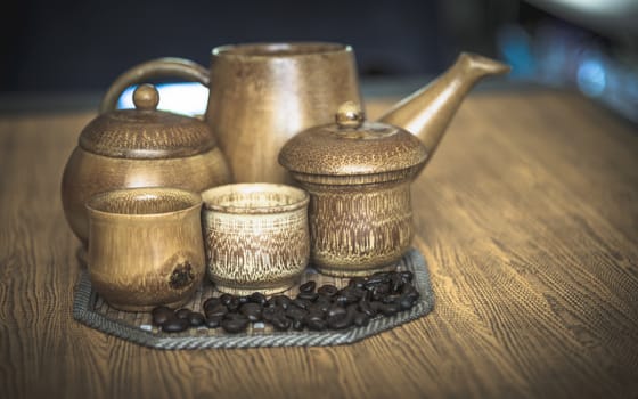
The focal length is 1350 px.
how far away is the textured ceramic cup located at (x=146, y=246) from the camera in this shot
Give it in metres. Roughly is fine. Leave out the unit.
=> 0.62
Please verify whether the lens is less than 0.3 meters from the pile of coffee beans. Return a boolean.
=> false
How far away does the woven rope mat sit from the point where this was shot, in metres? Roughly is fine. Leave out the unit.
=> 0.62
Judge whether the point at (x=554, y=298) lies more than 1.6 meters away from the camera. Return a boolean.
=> false
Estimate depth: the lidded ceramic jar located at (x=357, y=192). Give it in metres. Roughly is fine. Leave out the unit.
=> 0.67
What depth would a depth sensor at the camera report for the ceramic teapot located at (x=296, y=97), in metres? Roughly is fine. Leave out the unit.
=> 0.73
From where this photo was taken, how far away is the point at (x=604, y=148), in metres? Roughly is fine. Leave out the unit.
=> 0.95
